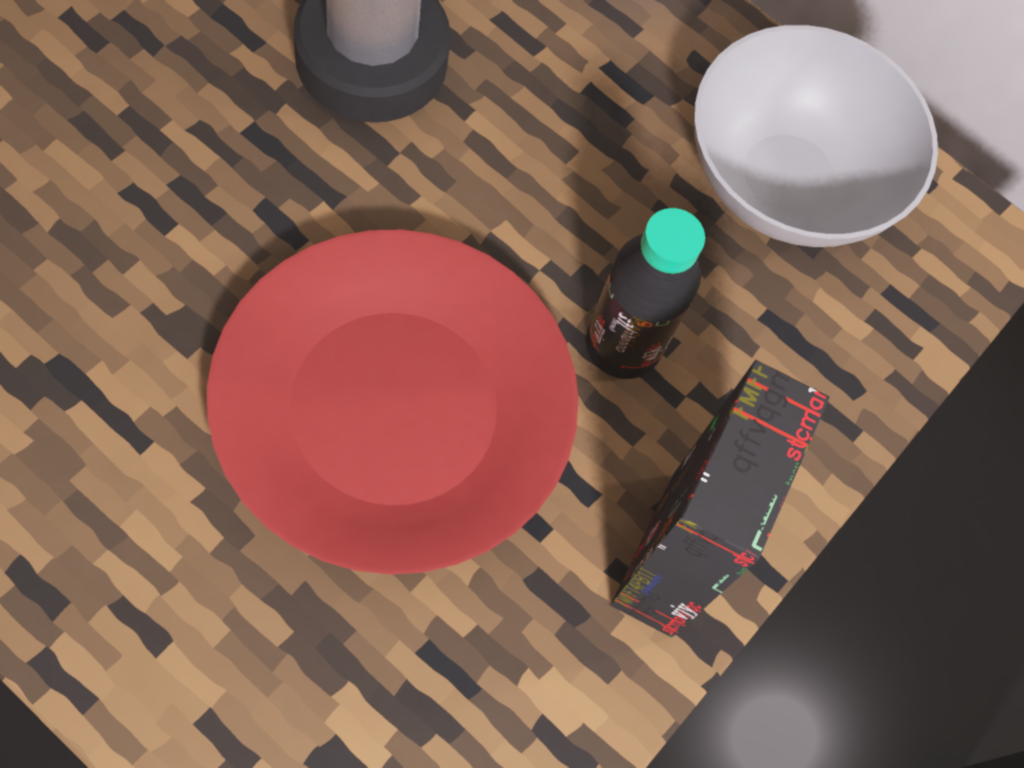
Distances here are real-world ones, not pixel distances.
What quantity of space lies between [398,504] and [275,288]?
5.56 inches

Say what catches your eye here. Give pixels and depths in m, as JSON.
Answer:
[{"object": "bottle", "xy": [646, 295], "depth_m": 0.694}, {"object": "box", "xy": [721, 500], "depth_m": 0.583}]

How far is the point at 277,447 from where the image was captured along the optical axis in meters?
0.737

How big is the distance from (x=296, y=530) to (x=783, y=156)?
0.389 meters

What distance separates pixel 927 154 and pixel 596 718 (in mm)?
388

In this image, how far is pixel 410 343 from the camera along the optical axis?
77.4 centimetres

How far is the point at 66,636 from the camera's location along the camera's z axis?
694mm

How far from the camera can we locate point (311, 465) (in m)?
0.740

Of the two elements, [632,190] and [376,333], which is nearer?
[376,333]

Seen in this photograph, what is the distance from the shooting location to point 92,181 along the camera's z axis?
31.27 inches

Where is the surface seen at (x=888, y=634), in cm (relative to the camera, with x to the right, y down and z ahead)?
(47.4, 31.6, 169.2)

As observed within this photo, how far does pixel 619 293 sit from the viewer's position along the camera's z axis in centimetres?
70.7

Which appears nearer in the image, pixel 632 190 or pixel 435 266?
pixel 435 266

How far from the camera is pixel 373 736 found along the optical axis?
693mm

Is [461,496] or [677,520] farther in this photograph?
[461,496]

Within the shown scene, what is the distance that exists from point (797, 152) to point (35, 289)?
471 mm

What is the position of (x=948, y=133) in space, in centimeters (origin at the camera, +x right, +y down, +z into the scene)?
(33.0, -18.9, 101.6)

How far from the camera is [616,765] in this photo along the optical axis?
70.1cm
